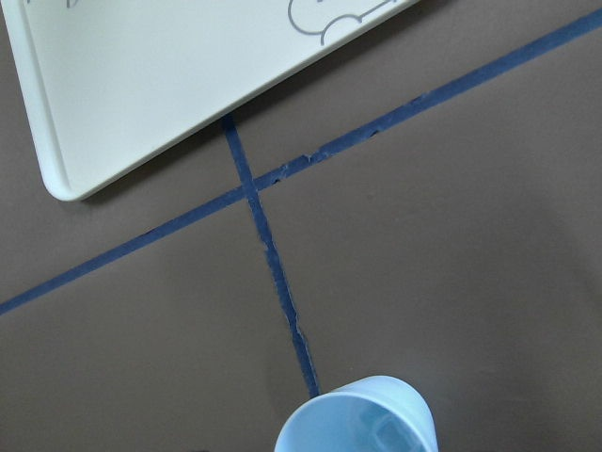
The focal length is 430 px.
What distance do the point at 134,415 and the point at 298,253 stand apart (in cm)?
18.4

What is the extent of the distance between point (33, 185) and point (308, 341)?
0.295m

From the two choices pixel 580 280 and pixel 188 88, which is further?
pixel 188 88

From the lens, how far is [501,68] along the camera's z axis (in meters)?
0.264

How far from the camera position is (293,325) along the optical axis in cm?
29.6

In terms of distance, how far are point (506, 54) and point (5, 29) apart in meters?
0.464

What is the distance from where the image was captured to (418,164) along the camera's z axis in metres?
0.276

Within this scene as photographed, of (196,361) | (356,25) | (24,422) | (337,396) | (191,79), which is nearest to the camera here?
(337,396)

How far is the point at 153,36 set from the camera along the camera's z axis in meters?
0.362

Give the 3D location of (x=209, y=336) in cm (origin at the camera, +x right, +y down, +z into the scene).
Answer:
(-6.8, 8.2, 31.8)

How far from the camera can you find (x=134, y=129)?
35.8 centimetres

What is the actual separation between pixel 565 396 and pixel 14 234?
44.8 centimetres

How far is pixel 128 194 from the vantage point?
0.357 meters

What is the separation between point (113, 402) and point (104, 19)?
1.070 feet

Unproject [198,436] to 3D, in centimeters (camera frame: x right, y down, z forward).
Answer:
(-7.5, 15.3, 31.4)

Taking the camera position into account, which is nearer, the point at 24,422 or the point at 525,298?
the point at 525,298

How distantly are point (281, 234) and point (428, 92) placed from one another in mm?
134

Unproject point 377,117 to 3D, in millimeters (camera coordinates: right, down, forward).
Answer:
(50, -71, 288)

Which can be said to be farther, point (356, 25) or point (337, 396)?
point (356, 25)

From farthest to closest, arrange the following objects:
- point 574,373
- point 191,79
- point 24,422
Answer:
point 24,422
point 191,79
point 574,373

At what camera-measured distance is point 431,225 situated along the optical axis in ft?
0.885

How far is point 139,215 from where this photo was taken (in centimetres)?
35.1

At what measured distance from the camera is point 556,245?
0.244 metres
